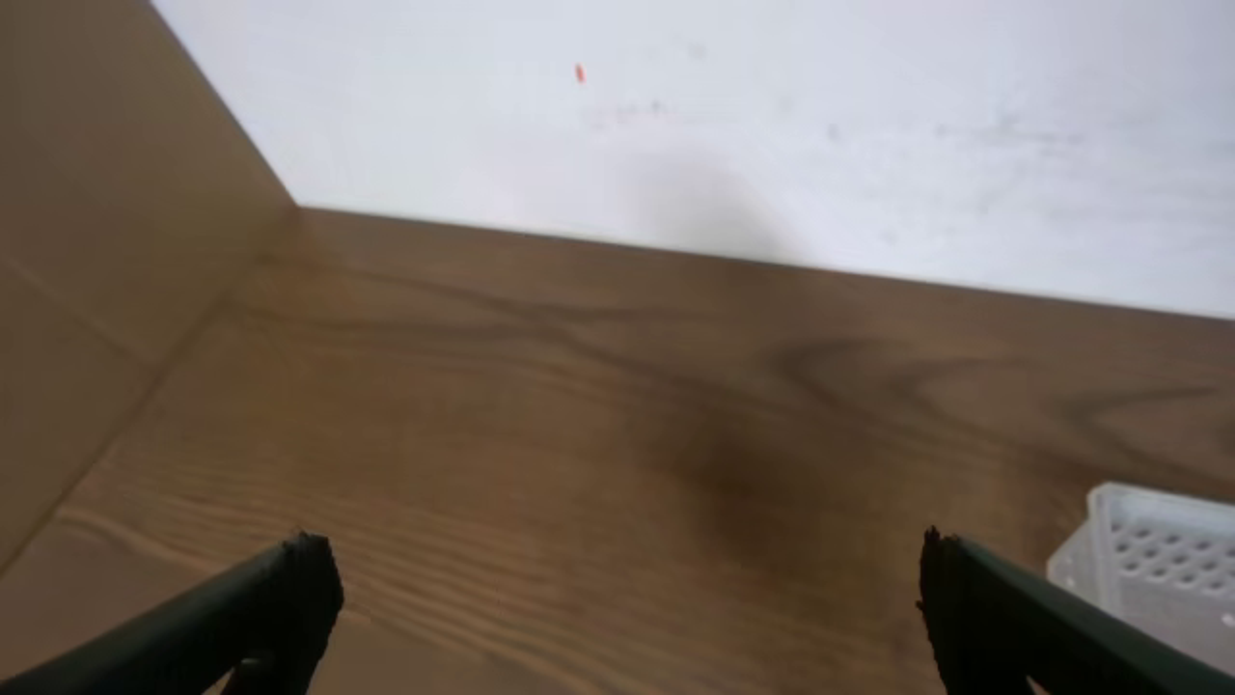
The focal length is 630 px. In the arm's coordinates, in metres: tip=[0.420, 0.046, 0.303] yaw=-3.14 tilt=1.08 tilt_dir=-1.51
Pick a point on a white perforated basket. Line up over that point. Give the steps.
White perforated basket: at (1143, 560)
Where the gripper would land: below the image
Offset right in the image ≈ 0.259 m
Offset up in the image ≈ 0.078 m
Image right, in the arm's axes = (cos(yaw), sin(yaw)) = (cos(-3.14), sin(-3.14)) = (-1.000, -0.002)
Image up, in the arm's axes = (-sin(yaw), cos(yaw)) = (0.002, -1.000)
Move = offset right × image right + offset up × image up = 0.259 × (-1.000, -0.002) + 0.078 × (0.002, -1.000) = (-0.259, -0.079) m
Target = tip + move = (0.420, 0.046) + (-0.259, -0.079) = (0.161, -0.033) m
Distance to move = √((-0.259)² + (-0.079)²) = 0.271 m
Lined up before moving (within 0.02 m)? 0.271 ≥ 0.02, so no
